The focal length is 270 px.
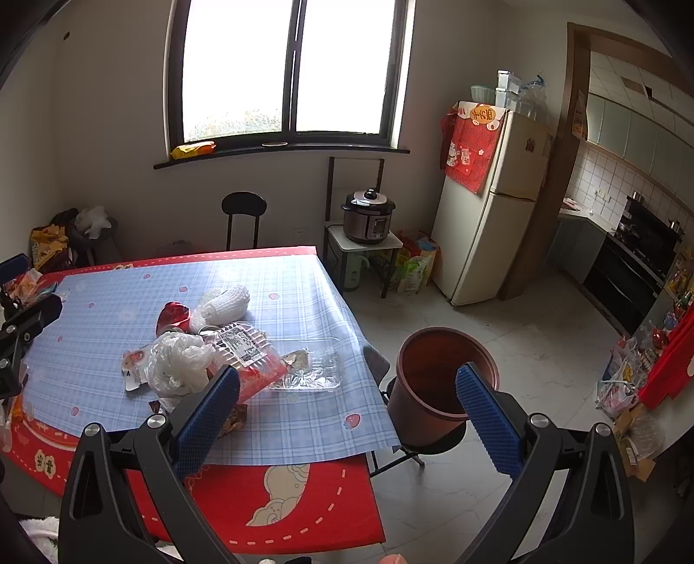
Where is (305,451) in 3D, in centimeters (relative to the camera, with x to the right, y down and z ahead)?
(-6.4, 26.3, 37.1)

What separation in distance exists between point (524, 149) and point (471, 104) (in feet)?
1.40

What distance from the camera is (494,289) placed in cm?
182.8

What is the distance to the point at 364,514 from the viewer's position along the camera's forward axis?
0.29m

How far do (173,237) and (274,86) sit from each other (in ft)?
3.67

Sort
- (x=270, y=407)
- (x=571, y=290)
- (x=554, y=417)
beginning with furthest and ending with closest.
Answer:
(x=571, y=290)
(x=554, y=417)
(x=270, y=407)

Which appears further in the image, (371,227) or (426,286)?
(426,286)

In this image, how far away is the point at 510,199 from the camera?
1317mm

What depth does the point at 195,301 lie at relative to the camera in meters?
0.62

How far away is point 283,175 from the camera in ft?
4.77

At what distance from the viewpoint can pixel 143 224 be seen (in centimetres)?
126.4

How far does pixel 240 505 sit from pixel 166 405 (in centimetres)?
19.0

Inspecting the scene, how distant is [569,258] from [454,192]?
207.9 centimetres

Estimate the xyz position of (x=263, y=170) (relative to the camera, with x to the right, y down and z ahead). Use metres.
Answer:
(-0.472, -0.685, 1.393)

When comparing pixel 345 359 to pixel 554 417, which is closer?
pixel 345 359

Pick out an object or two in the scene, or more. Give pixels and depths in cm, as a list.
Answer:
- fridge (489, 208): 132.3 cm
- black chair (243, 203): 117.1 cm
- rice cooker (368, 214): 138.0 cm
- bin (438, 381): 70.8 cm

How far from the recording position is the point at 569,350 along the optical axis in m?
1.52

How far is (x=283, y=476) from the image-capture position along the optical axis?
1.094 feet
